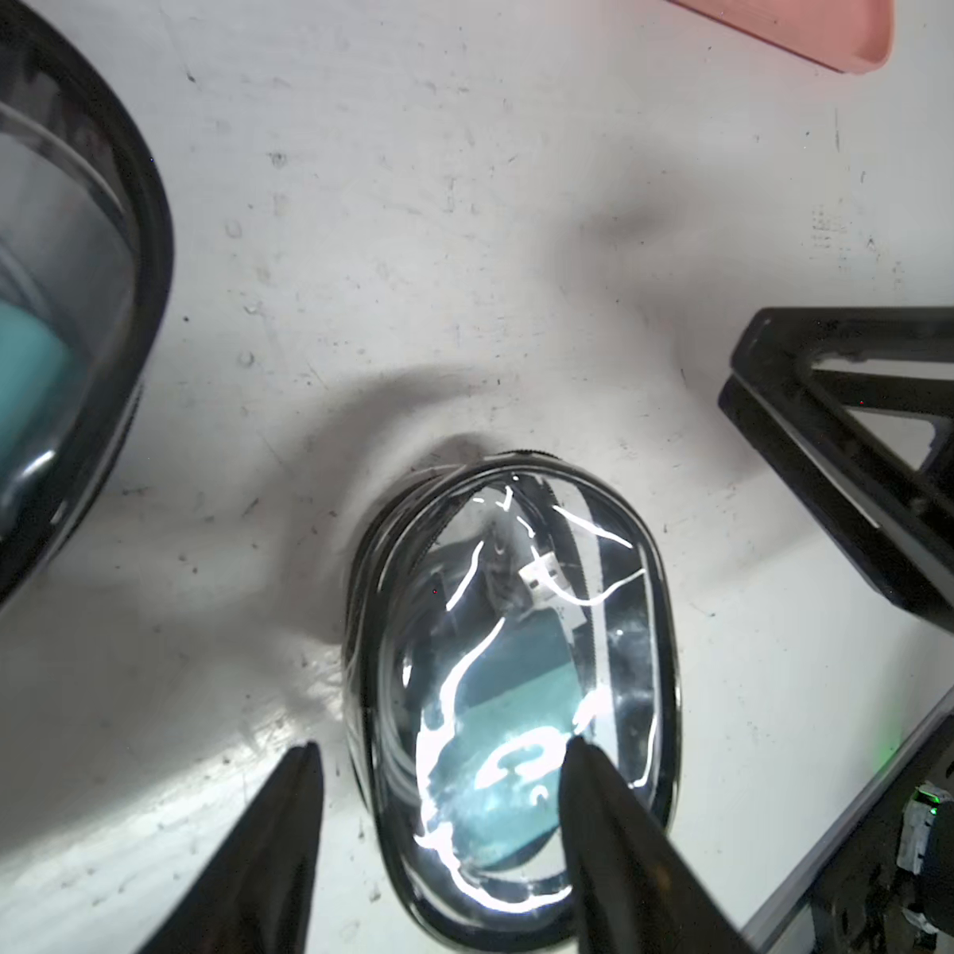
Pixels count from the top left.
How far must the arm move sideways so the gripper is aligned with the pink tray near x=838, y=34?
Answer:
I'd say 21.1 cm right.
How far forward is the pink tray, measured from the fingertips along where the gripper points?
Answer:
Estimated 28.8 cm.
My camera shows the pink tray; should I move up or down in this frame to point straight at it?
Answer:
Up, in its own frame.
